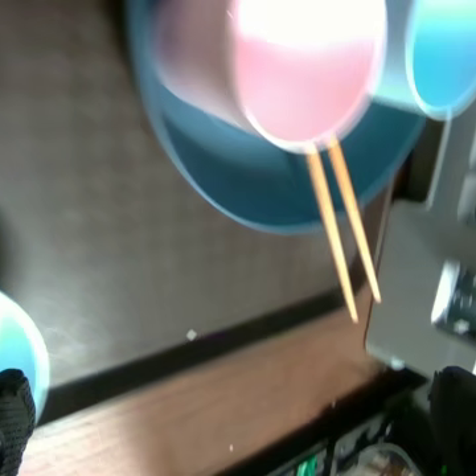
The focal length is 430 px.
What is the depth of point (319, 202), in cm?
24.2
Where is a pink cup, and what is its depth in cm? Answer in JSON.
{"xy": [270, 61], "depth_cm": 21.0}
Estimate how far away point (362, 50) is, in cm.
17.6
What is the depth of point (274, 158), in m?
0.271
